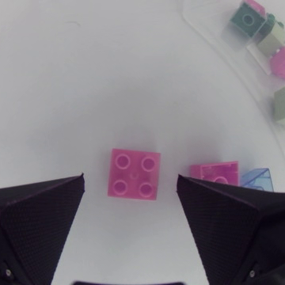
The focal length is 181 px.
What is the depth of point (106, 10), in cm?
15.6
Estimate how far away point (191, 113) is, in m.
0.138
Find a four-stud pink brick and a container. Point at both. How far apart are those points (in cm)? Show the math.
Four-stud pink brick: pixel (135, 174), depth ≈ 11.0 cm
Container: pixel (220, 49), depth ≈ 15.0 cm
Offset in the image plane ≈ 13.9 cm
Depth offset = 15.0 - 11.0 = 4.0 cm
Total distance = sqrt(offset in the image plane^2 + depth offset^2) = sqrt(13.9^2 + 4.0^2) = 14.5 cm
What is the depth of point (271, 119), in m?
0.139
